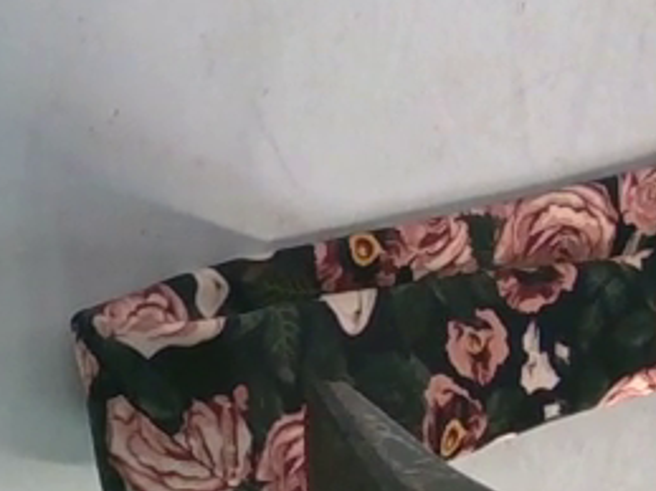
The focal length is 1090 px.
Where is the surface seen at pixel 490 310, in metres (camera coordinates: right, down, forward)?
(0.029, 0.012, 0.209)

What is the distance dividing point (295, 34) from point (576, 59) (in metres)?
0.075

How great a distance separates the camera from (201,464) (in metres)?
0.151

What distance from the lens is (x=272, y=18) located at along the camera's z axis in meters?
0.178

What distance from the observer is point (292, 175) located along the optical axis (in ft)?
0.608

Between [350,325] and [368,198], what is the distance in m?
0.028

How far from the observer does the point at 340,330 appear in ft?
0.583

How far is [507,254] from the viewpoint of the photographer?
0.721 ft

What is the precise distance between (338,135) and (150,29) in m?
0.042

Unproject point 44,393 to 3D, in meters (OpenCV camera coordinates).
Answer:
(-0.042, 0.022, 0.157)

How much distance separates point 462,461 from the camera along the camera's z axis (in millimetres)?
226

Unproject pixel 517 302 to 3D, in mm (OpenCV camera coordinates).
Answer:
(34, 11, 214)

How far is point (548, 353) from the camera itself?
0.220m

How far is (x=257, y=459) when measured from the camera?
0.156 metres

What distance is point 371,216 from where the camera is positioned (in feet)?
0.654

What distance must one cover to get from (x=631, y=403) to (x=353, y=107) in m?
0.114
